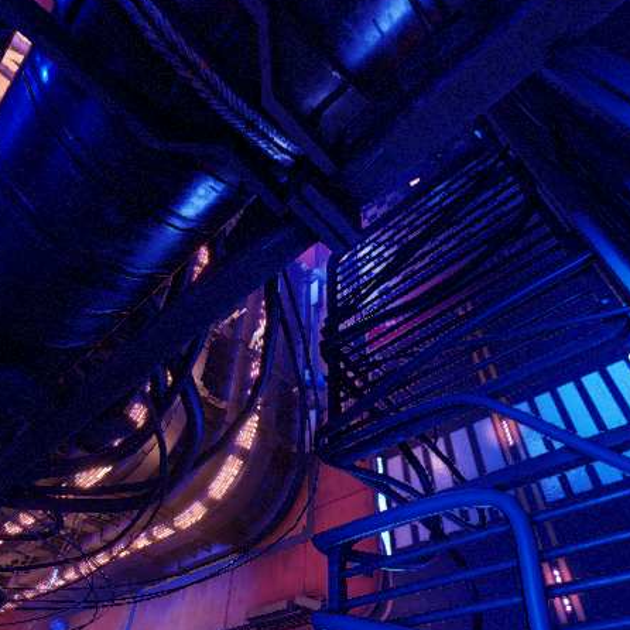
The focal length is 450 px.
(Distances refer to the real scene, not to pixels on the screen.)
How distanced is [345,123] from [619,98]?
1364 mm

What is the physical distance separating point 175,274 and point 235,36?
2152 mm

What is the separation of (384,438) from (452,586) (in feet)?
47.5

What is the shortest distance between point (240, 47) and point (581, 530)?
15713mm

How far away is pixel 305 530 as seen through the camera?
2006 centimetres

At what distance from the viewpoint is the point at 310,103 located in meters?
2.08

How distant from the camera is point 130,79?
6.34 feet

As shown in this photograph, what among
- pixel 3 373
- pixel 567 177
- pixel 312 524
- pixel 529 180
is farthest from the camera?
pixel 312 524

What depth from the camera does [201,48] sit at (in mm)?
1753

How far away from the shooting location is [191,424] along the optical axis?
492 cm

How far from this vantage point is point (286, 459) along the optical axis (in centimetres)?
2232

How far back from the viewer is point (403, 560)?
102 inches

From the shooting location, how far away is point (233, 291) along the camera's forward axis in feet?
7.77

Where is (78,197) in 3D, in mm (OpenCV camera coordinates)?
(-1218, -600, 2335)

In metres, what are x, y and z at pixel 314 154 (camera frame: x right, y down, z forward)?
(-0.01, -0.66, 1.92)

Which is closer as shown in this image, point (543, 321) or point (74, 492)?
point (74, 492)

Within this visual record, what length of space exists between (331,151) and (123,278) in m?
1.55

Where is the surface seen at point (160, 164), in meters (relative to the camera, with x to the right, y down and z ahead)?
(-0.75, -0.72, 2.22)

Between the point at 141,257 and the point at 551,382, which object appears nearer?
the point at 141,257

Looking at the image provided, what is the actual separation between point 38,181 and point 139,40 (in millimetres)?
974

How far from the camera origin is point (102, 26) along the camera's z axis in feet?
6.14

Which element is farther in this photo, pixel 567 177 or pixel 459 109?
pixel 567 177

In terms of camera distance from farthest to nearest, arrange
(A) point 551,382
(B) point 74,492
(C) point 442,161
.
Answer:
(A) point 551,382
(B) point 74,492
(C) point 442,161
